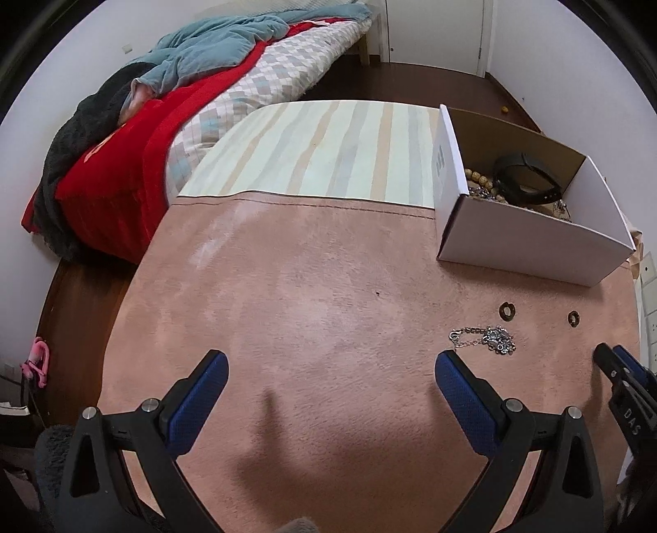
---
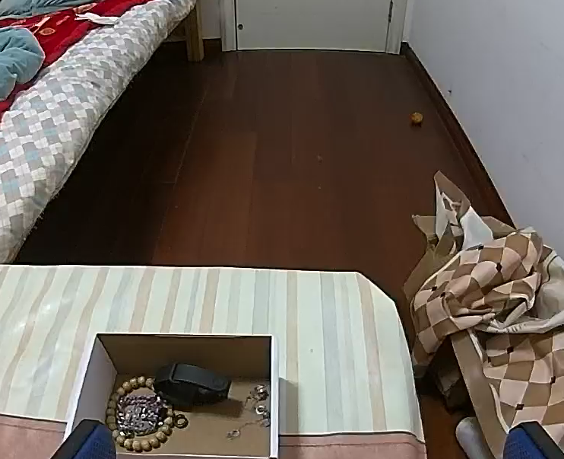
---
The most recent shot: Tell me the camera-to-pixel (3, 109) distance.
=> Around 85.9 cm.
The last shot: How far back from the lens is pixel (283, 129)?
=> Around 174.6 cm.
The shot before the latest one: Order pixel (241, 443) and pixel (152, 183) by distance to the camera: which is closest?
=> Pixel (241, 443).
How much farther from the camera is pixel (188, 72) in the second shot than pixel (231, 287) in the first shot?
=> 198.8 cm.
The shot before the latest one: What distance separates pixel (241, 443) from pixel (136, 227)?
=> Around 44.5 cm.
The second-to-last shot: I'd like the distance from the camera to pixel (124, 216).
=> Around 36.2 cm.
